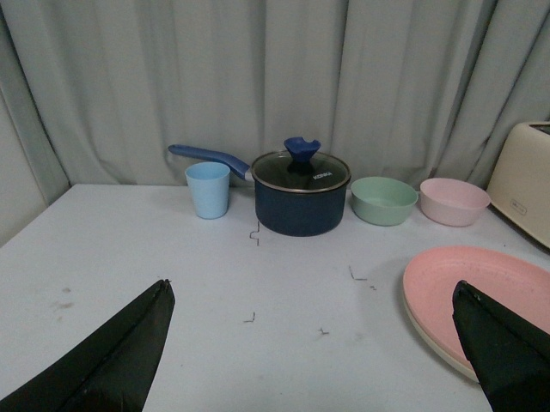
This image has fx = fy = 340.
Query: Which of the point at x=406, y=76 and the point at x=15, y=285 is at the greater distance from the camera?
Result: point at x=406, y=76
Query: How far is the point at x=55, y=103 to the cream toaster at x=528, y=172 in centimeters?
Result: 82.7
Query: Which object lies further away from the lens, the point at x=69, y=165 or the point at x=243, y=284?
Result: point at x=69, y=165
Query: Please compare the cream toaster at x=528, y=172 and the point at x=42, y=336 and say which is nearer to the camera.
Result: point at x=42, y=336
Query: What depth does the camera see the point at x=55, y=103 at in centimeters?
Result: 60.2
